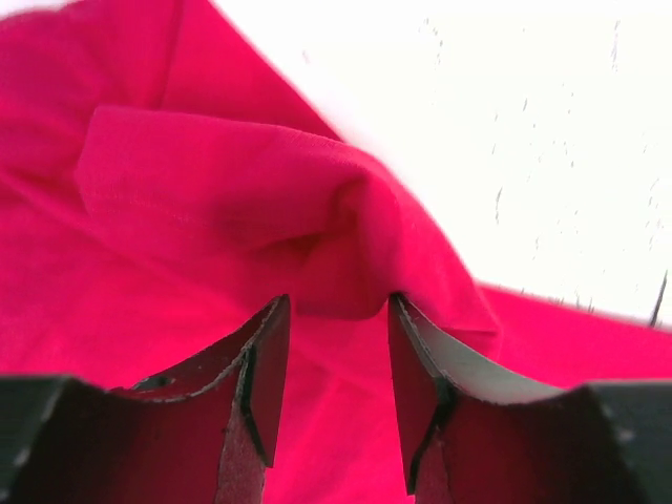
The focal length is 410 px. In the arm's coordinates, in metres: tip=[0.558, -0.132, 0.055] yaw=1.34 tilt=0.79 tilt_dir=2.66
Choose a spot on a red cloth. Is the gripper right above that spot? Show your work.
Red cloth: at (179, 193)
Spot straight below the gripper: (324, 292)
Gap right in the image ≈ -0.055 m
Gap up in the image ≈ 0.042 m
Image right, in the arm's axes = (cos(yaw), sin(yaw)) = (cos(1.34), sin(1.34)) = (0.229, 0.973)
Image up, in the arm's axes = (-sin(yaw), cos(yaw)) = (-0.973, 0.229)
Move = gap right × image right + gap up × image up = -0.055 × (0.229, 0.973) + 0.042 × (-0.973, 0.229) = (-0.053, -0.044) m
Goal = tip + move = (0.558, -0.132) + (-0.053, -0.044) = (0.505, -0.176) m
Length of the move = √((-0.053)² + (-0.044)²) = 0.069 m
Lined up (within 0.02 m)? 0.069 ≥ 0.02, so no
